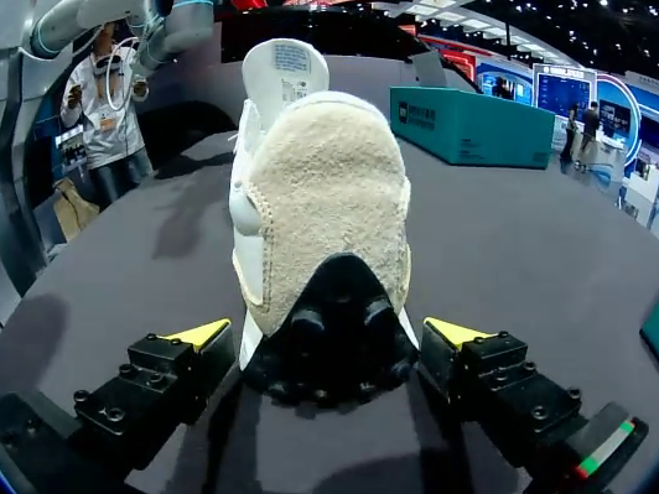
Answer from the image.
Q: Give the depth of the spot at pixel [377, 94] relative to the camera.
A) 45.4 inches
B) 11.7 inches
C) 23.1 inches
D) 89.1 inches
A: D
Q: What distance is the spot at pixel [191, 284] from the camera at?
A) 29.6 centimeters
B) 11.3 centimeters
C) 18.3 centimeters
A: C
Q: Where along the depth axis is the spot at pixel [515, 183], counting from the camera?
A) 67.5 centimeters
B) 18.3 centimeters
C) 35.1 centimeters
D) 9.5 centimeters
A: C
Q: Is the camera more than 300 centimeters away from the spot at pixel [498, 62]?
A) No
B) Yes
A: B
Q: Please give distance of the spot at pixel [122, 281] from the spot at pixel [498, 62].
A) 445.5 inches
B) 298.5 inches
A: B
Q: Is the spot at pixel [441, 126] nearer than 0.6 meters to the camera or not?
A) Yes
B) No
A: A
